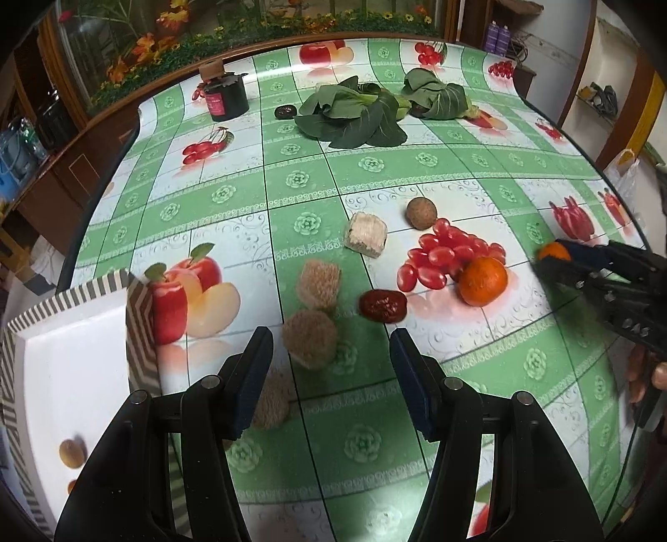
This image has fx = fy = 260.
Query: For this photo, is the brown round fruit or the red date closer to the camera?
Result: the red date
Query: What's the real length of the red date, longest dimension in m?
Result: 0.028 m
Query: Say the depth of the pale cube. Report lengths in m.
Result: 0.154 m
Query: How broad is the red date in m?
Result: 0.019 m
Query: which of the dark jar and the bigger orange does the camera see from farther away
Result: the dark jar
